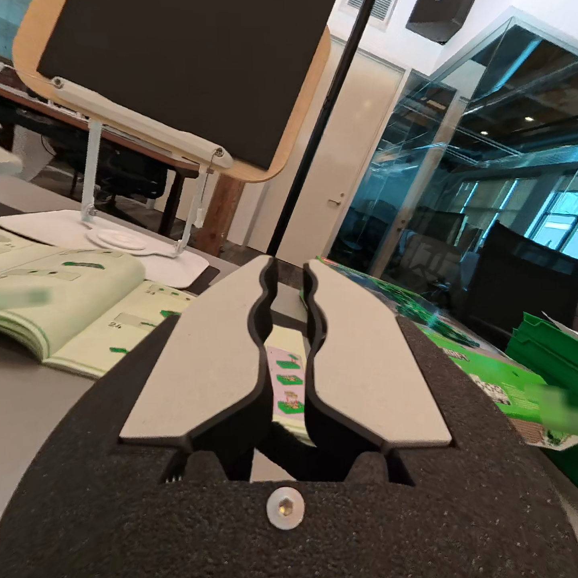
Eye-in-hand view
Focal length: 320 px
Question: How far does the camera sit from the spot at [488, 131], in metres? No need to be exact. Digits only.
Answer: 4.6

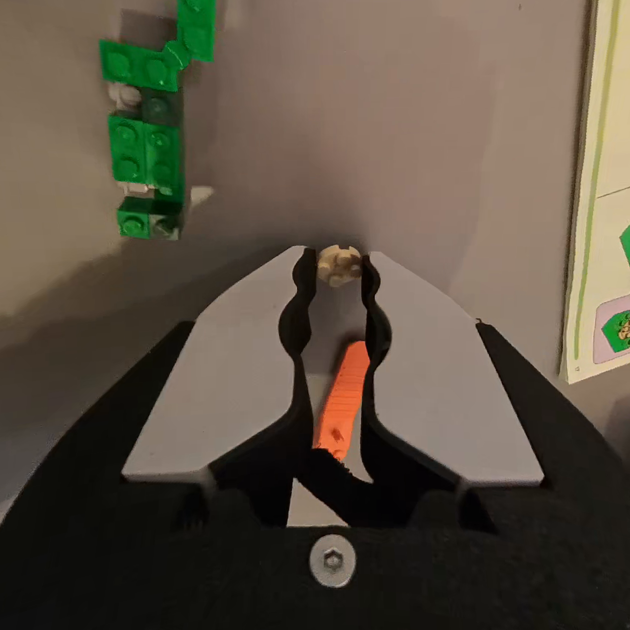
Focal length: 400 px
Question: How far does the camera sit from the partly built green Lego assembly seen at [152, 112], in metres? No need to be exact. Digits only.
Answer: 0.1

